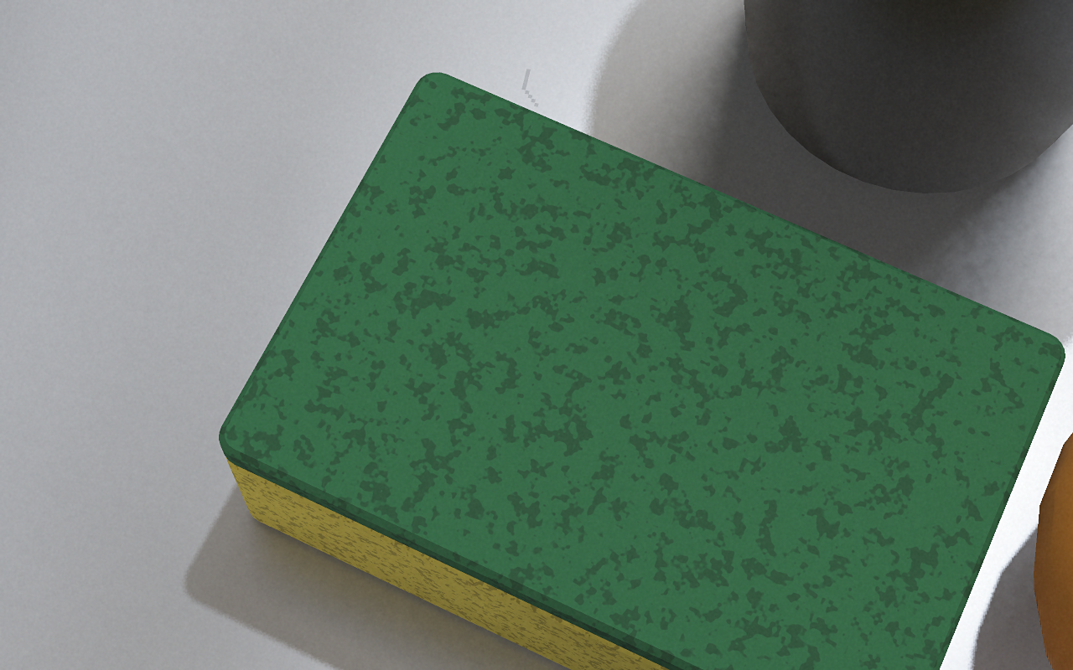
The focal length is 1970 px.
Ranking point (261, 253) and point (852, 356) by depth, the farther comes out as point (261, 253).
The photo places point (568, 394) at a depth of 297 mm.
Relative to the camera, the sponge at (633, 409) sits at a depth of 296 mm.
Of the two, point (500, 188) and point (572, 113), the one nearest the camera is point (500, 188).
